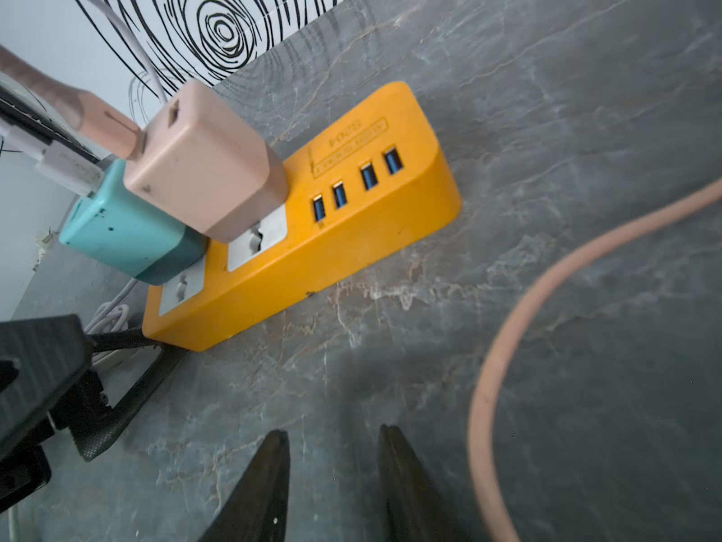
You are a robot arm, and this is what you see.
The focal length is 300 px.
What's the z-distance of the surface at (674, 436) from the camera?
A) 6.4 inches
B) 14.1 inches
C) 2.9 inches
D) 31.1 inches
C
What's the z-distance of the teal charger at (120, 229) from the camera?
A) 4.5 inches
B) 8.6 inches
A
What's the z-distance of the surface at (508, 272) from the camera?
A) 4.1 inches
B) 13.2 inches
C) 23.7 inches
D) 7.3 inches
A
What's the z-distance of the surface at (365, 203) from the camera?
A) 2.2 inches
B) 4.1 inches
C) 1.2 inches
B
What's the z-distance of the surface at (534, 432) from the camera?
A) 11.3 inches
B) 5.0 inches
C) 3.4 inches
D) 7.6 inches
C
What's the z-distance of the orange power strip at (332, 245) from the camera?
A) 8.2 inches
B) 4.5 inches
B
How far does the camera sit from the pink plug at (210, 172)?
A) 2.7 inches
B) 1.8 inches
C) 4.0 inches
C
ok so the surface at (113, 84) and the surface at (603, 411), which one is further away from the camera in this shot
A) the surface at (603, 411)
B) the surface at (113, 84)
B
